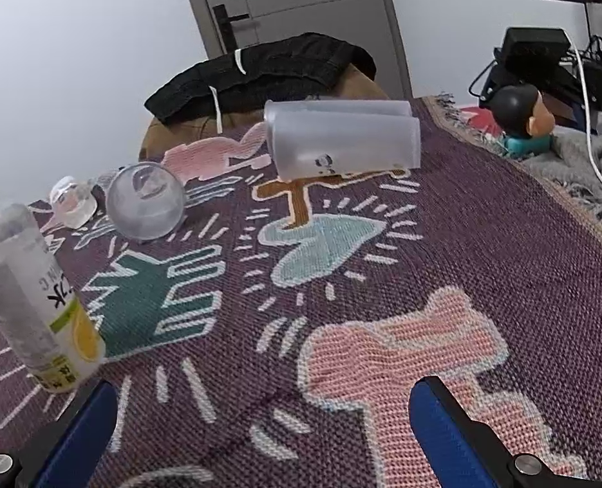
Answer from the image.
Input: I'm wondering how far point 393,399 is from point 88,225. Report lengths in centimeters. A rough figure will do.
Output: 51 cm.
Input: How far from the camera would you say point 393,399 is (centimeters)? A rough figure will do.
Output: 18 cm.
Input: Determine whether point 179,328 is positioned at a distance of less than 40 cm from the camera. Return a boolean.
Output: True
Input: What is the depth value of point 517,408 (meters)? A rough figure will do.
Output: 0.15 m.
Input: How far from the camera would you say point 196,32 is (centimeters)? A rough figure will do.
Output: 155 cm.
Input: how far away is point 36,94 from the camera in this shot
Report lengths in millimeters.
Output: 1545 mm.
